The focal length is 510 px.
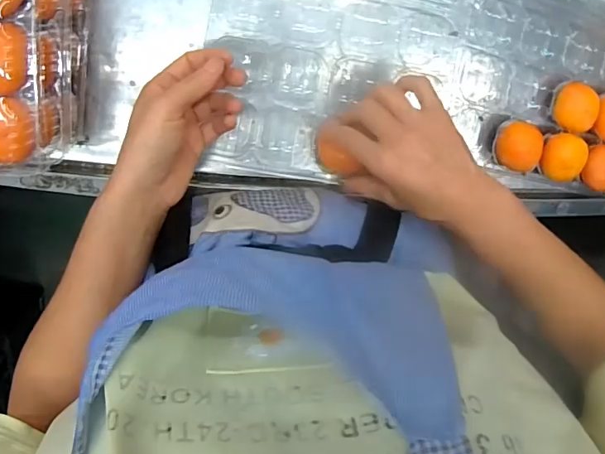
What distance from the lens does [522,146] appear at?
1.483 feet

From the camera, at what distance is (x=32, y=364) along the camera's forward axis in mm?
334

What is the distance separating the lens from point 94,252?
33.2cm

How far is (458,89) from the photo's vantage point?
0.460 metres

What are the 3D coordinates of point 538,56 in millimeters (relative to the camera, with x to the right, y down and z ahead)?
(238, -163, 452)

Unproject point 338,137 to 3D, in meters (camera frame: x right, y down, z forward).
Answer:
(0.030, -0.073, 0.412)

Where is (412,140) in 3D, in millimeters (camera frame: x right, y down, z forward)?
(83, -64, 373)

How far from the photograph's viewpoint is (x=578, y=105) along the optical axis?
43.9 cm

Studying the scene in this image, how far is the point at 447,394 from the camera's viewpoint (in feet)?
0.726

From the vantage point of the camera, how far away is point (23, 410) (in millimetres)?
333

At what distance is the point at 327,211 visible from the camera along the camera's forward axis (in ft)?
1.336

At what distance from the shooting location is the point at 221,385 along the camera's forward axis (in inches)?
9.16
